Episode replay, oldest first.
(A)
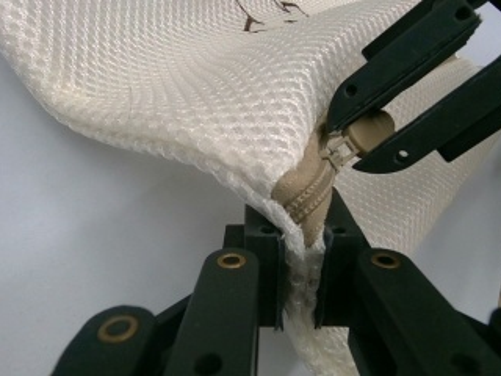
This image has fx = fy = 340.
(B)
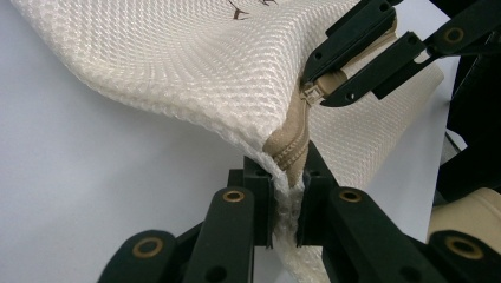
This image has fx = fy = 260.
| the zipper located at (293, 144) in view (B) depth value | 3.1 inches |
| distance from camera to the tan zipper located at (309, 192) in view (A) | 3.0 inches |
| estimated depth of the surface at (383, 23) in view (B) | 3.7 inches |
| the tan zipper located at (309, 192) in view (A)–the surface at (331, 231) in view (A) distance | 0.4 inches |
